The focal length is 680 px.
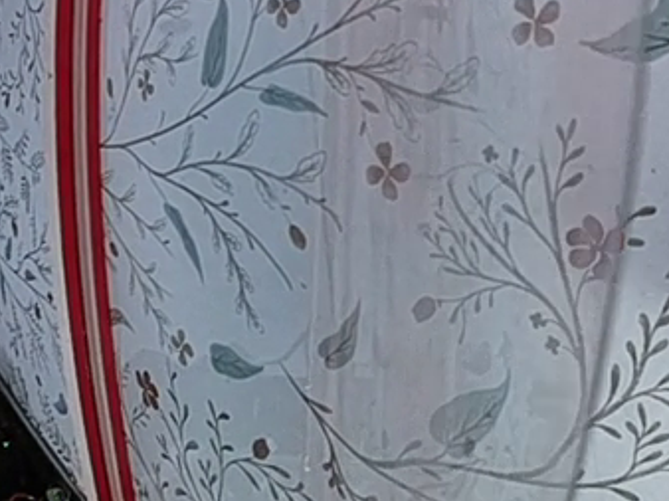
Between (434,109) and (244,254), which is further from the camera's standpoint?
(244,254)

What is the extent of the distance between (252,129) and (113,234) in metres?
0.12

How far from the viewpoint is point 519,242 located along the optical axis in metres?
0.15

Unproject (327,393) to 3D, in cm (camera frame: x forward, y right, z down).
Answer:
(20.2, -0.2, 4.3)

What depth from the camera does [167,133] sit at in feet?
0.80

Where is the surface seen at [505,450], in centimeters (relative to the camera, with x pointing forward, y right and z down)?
(15.8, 4.2, 5.0)

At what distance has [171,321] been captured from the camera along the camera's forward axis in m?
0.27

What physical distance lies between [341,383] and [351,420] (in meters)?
0.01

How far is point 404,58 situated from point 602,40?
0.05 m

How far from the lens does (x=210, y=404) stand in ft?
0.84

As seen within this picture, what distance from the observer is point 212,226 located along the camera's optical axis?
0.23m

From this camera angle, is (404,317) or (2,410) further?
(2,410)

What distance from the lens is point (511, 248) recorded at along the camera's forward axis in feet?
0.48

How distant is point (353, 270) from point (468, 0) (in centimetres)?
7.8

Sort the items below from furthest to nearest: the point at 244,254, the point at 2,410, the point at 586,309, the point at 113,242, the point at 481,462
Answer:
1. the point at 2,410
2. the point at 113,242
3. the point at 244,254
4. the point at 481,462
5. the point at 586,309

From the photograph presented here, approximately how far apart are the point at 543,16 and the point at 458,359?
84mm

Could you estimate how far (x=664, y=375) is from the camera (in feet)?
0.41

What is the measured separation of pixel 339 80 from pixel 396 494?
0.389 feet

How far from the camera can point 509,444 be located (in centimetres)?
15.7

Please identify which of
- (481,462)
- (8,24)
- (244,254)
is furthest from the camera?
(8,24)

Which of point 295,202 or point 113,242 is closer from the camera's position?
point 295,202

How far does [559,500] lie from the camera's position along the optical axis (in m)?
0.15

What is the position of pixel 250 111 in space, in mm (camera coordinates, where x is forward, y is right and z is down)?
(207, -27, -43)
